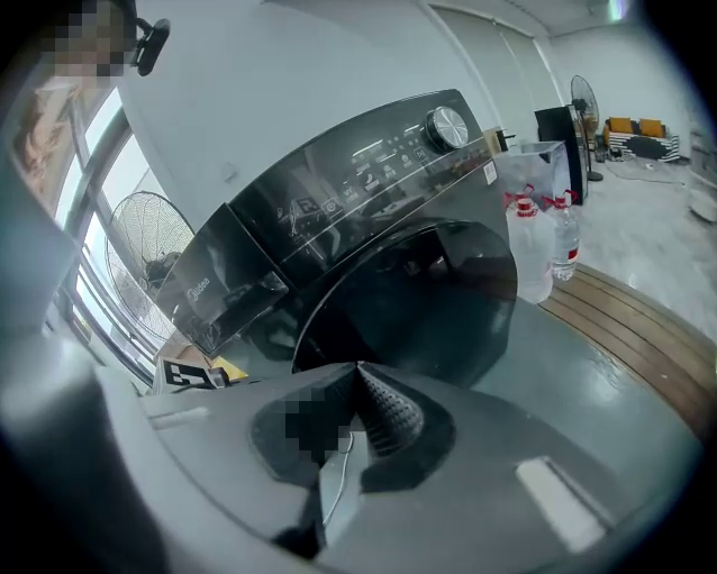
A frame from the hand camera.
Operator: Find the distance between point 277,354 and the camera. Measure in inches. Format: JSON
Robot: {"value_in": 9.8}
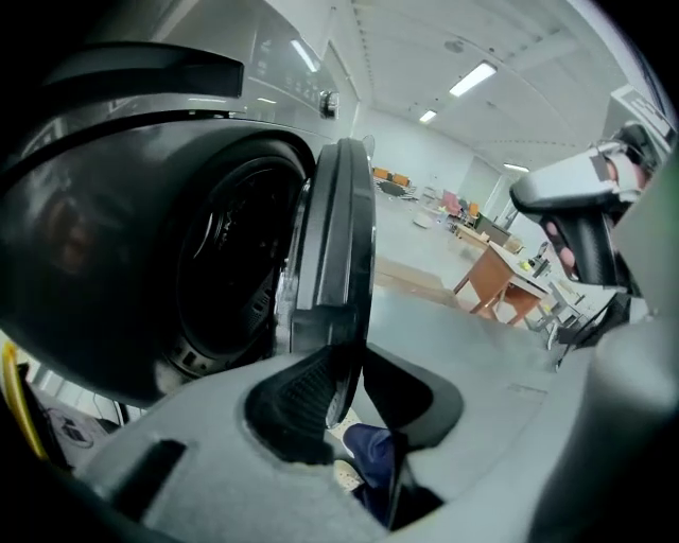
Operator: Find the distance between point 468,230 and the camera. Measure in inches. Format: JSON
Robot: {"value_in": 99.8}
